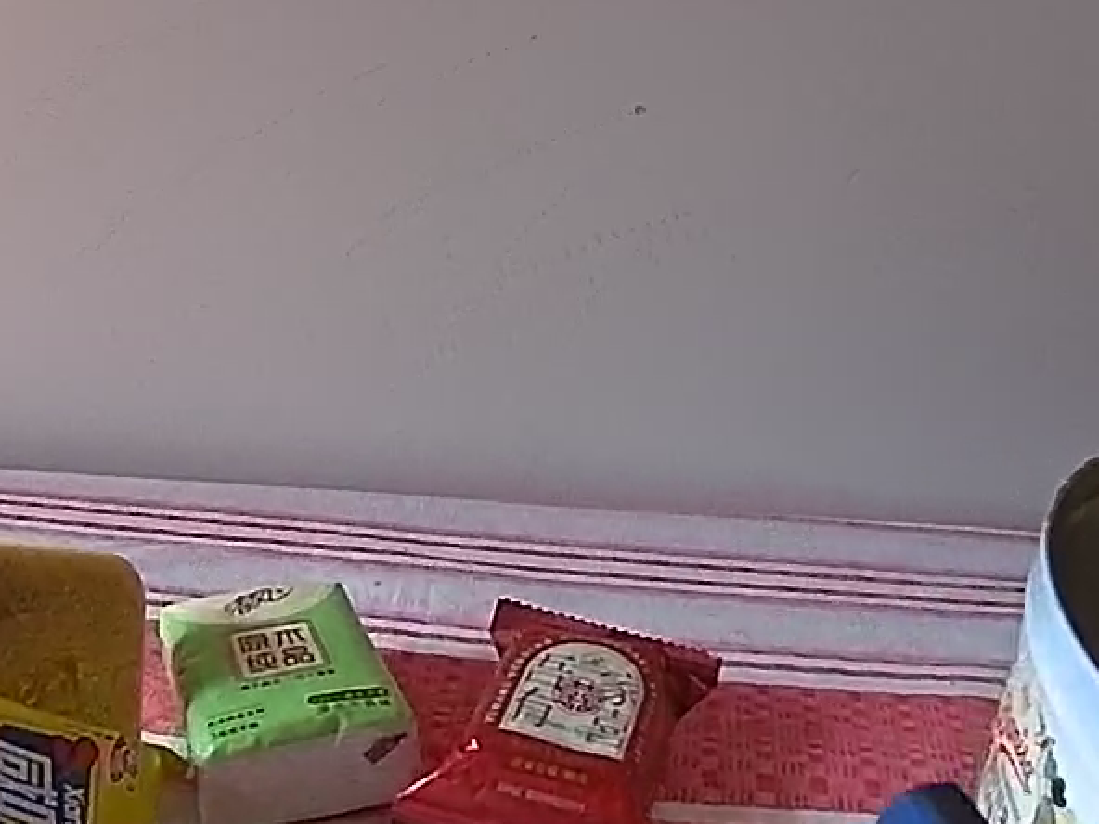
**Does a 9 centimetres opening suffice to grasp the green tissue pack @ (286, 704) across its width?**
yes

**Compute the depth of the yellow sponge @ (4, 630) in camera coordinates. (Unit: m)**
0.239 metres

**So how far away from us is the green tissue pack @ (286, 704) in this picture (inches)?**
9.6 inches

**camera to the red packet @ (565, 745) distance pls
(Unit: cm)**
23.4 centimetres

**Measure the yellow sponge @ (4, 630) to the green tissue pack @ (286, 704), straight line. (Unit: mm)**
64 millimetres

